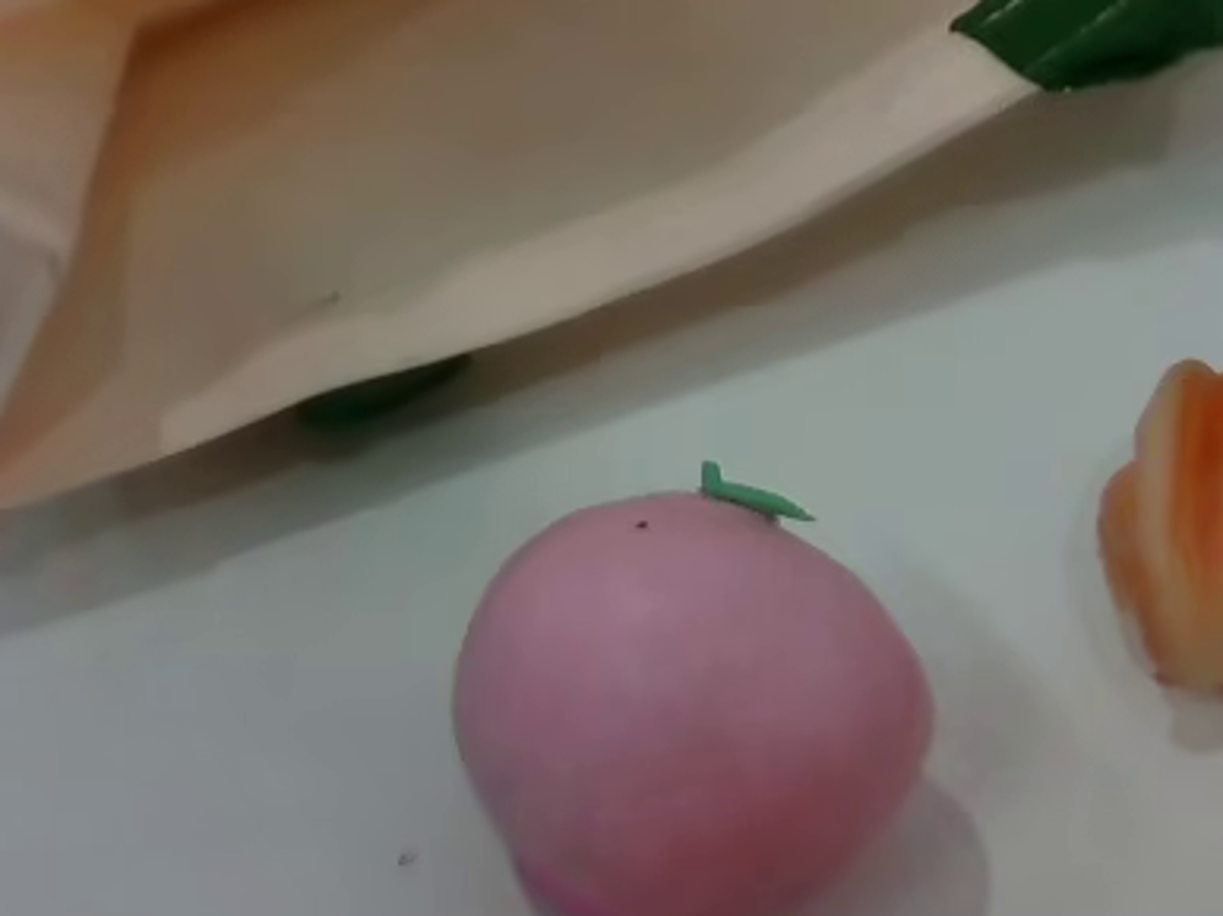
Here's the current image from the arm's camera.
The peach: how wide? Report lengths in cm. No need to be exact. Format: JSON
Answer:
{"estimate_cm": 6}
